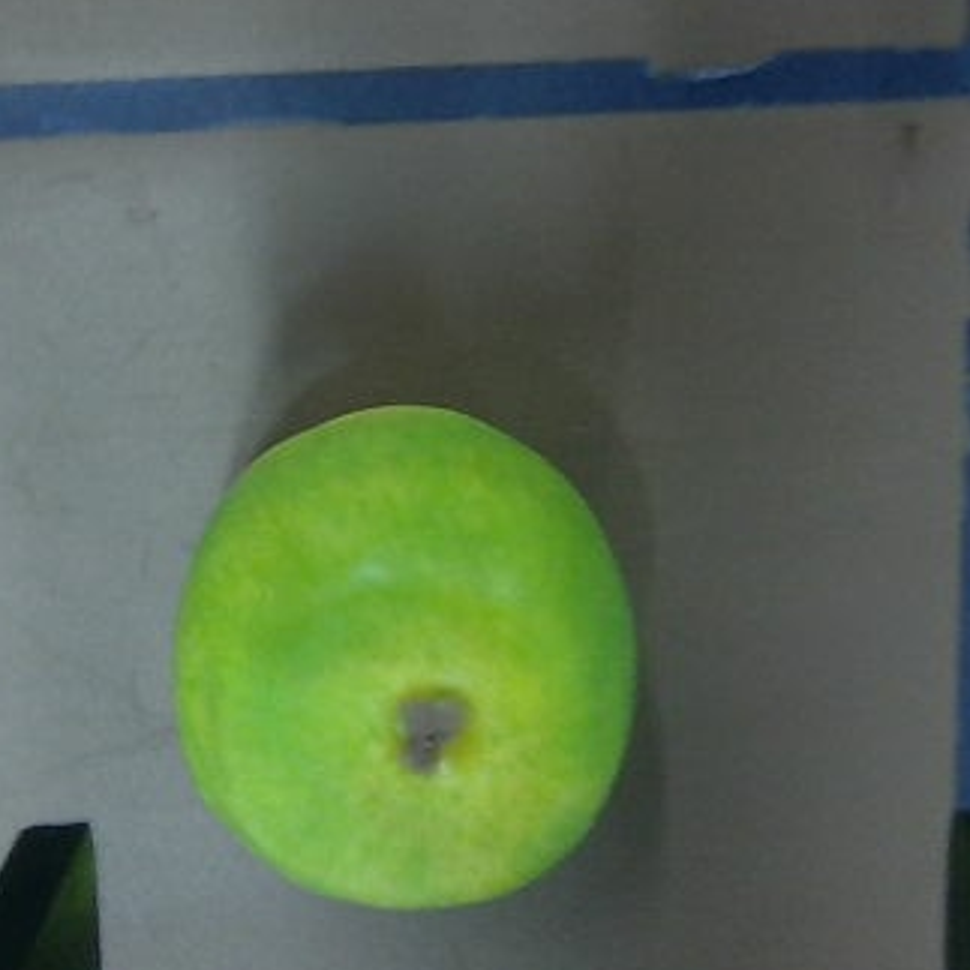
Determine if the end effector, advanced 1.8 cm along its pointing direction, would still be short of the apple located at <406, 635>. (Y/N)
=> Y
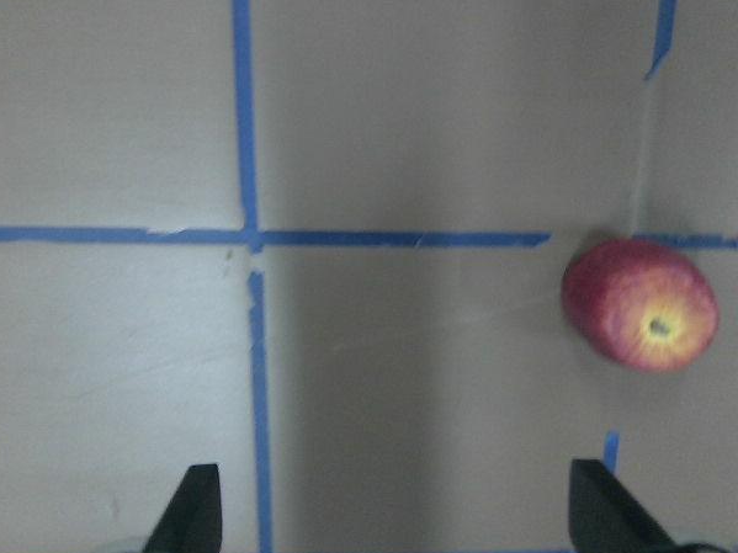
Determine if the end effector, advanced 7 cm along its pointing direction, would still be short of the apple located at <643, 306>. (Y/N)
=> Y
